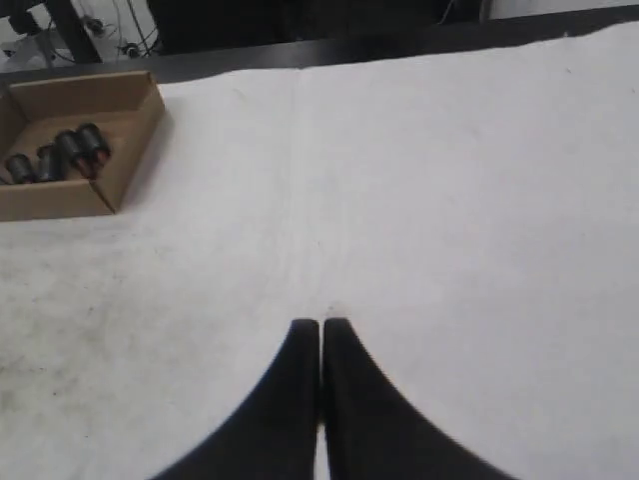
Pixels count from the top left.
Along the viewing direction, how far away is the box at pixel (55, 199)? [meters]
0.391 m
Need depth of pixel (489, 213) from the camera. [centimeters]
35.6 cm
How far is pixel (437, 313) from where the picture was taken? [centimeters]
30.9 cm
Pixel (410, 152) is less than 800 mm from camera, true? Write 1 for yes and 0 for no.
1
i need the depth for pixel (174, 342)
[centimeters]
32.0 cm
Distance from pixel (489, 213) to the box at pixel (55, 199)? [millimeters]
336 mm
